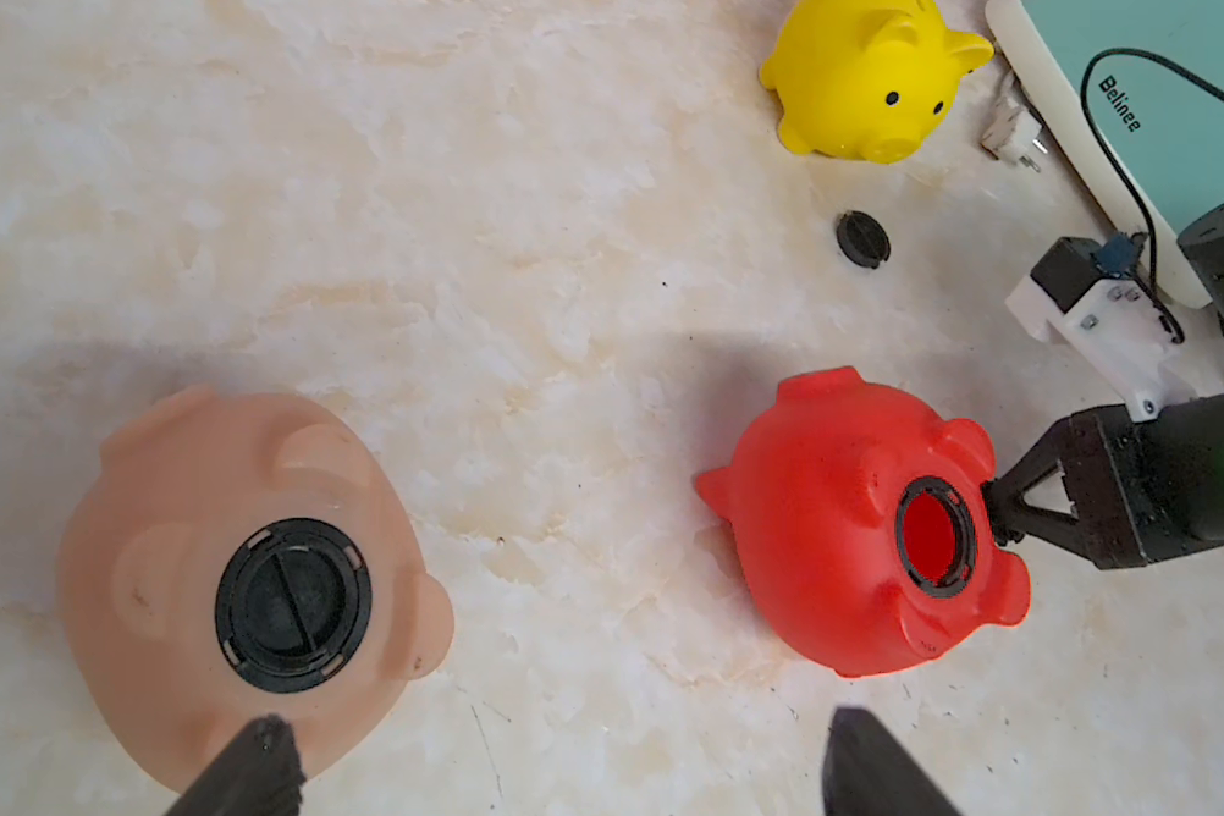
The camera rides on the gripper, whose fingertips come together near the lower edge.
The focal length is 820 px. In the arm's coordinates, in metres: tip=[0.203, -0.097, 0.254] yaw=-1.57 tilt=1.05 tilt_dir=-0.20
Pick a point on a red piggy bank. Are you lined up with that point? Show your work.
Red piggy bank: at (848, 490)
Spot straight below the gripper: (330, 809)
Gap right in the image ≈ 0.173 m
Gap up in the image ≈ 0.098 m
Image right, in the arm's axes = (cos(yaw), sin(yaw)) = (cos(-1.57), sin(-1.57)) = (0.001, -1.000)
Image up, in the arm's axes = (-sin(yaw), cos(yaw)) = (1.000, 0.001)
Move = gap right × image right + gap up × image up = 0.173 × (0.001, -1.000) + 0.098 × (1.000, 0.001) = (0.098, -0.173) m
Goal = tip + move = (0.203, -0.097) + (0.098, -0.173) = (0.301, -0.270) m
Length of the move = √(0.098² + (-0.173)²) = 0.199 m
Lined up (within 0.02 m)? 0.199 ≥ 0.02, so no
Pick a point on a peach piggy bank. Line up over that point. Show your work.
Peach piggy bank: at (253, 596)
Spot straight below the gripper: (330, 809)
Gap right in the image ≈ -0.037 m
Gap up in the image ≈ 0.047 m
Image right, in the arm's axes = (cos(yaw), sin(yaw)) = (cos(-1.57), sin(-1.57)) = (0.001, -1.000)
Image up, in the arm's axes = (-sin(yaw), cos(yaw)) = (1.000, 0.001)
Move = gap right × image right + gap up × image up = -0.037 × (0.001, -1.000) + 0.047 × (1.000, 0.001) = (0.047, 0.037) m
Goal = tip + move = (0.203, -0.097) + (0.047, 0.037) = (0.250, -0.060) m
Length of the move = √(0.047² + 0.037²) = 0.060 m
Lined up before the move (within 0.02 m)? 0.060 ≥ 0.02, so no
